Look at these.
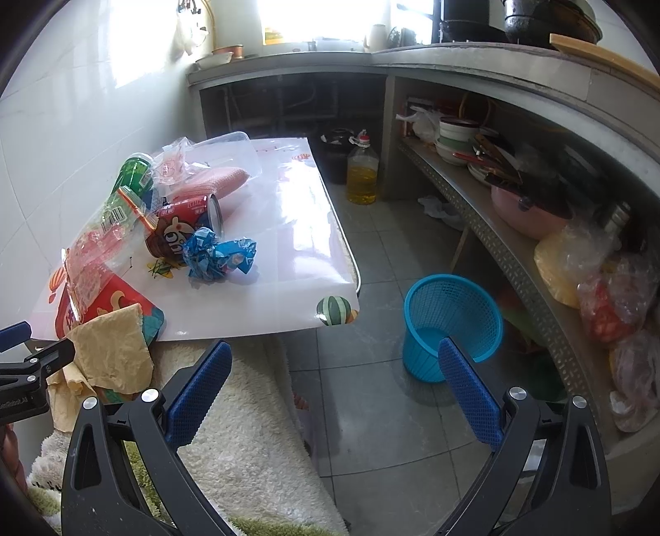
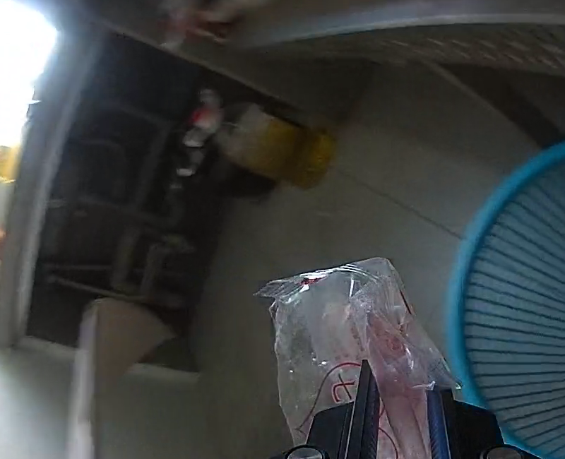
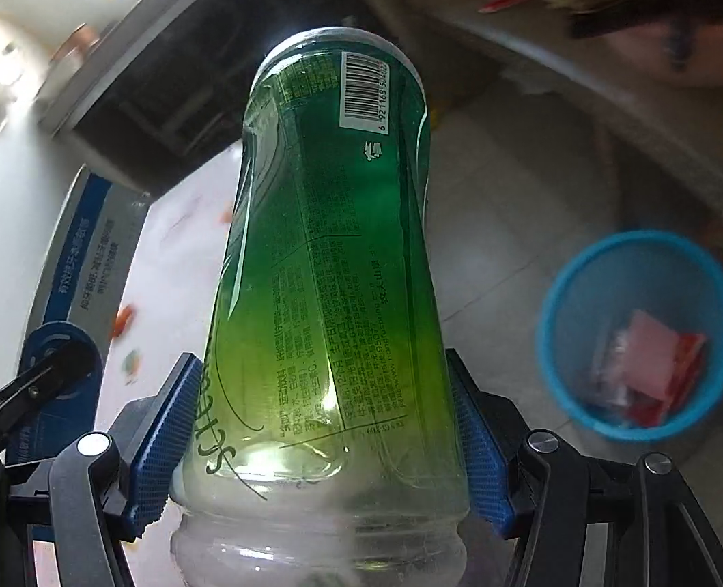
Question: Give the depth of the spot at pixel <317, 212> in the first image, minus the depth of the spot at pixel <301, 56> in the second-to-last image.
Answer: -239 millimetres

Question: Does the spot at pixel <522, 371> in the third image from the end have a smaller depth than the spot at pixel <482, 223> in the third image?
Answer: yes

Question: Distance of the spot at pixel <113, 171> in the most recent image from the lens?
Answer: 1162 millimetres

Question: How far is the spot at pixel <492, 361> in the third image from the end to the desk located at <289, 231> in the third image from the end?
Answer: 691 millimetres

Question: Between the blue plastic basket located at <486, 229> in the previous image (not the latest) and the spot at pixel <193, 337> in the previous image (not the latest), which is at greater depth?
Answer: the spot at pixel <193, 337> in the previous image (not the latest)

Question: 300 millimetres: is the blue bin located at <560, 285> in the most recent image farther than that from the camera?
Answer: yes

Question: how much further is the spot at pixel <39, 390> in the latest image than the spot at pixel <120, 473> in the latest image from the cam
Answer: 68 millimetres

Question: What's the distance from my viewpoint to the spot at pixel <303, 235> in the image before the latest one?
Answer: 1063 millimetres

